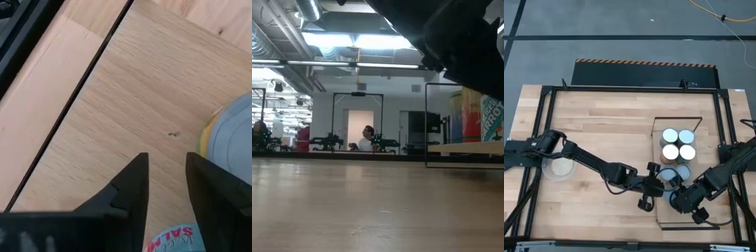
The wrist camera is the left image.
Query: Does the hand's line of travel pass the pink salmon-label can at (170, 237) at a distance of 3cm or less?
Result: nope
Query: how far ahead along the gripper direction is the pink salmon-label can at (170, 237)
(in cm)
Result: 0.5cm
